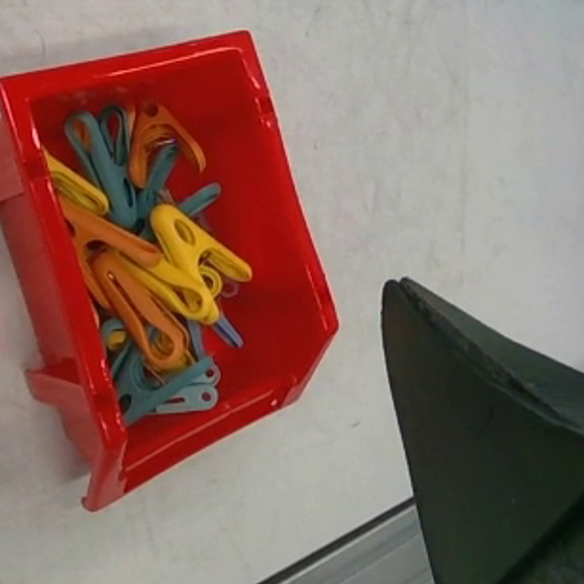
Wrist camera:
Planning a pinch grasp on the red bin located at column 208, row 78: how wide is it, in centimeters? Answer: 12.8 cm.
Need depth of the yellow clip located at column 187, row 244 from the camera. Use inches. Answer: 13.3 in.
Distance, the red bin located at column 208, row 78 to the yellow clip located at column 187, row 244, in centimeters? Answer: 7.5 cm.
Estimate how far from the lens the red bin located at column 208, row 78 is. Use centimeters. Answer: 33.8 cm.
